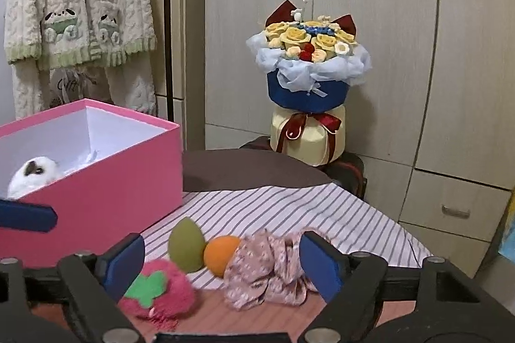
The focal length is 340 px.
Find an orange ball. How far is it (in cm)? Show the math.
Location: (222, 249)
Edges: (209, 270), (228, 235)
Apparent size = sqrt((228 - 209)^2 + (270 - 235)^2) = 40 px
Real size: about 3.9 cm
Depth = focal length * real size / apparent size = 340 * 3.9 / 40 = 33.1 cm
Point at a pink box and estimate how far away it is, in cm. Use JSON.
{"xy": [106, 200], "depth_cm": 32.9}
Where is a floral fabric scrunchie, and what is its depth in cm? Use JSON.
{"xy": [269, 276], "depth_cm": 28.9}
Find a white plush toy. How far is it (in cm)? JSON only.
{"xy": [35, 172], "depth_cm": 33.0}
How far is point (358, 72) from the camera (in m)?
0.67
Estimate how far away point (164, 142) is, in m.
0.38
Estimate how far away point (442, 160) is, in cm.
83.4
